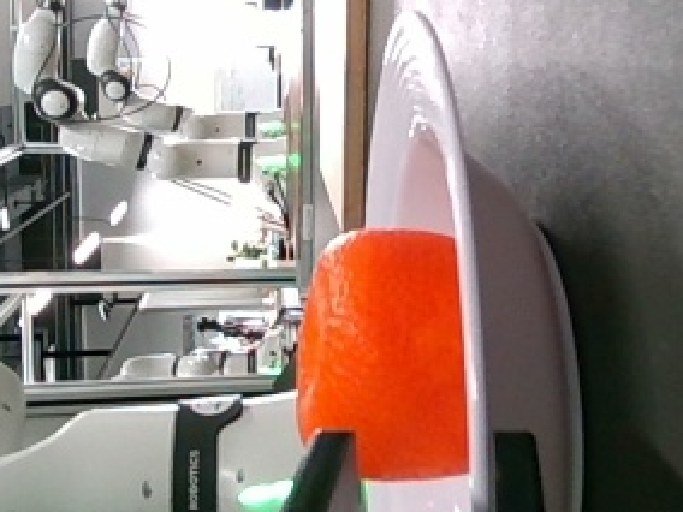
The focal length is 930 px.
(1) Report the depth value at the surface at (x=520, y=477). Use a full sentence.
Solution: The surface at (x=520, y=477) has a depth from the camera of 143 millimetres.
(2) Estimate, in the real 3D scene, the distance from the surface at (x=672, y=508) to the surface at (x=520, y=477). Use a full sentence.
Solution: A string stretched from the surface at (x=672, y=508) to the surface at (x=520, y=477) would measure 45 millimetres.
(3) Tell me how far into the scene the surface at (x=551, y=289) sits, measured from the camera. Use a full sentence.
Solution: From where the picture was taken, the surface at (x=551, y=289) is about 211 millimetres away.
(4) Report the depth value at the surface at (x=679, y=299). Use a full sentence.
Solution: The distance from the camera to the surface at (x=679, y=299) is 164 millimetres.
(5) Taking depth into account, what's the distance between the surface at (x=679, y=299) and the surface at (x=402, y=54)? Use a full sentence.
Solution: The straight-line distance between the surface at (x=679, y=299) and the surface at (x=402, y=54) is 127 millimetres.
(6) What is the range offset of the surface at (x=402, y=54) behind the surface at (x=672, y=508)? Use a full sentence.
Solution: From the camera, the surface at (x=402, y=54) is more distant than the surface at (x=672, y=508) by 94 millimetres.
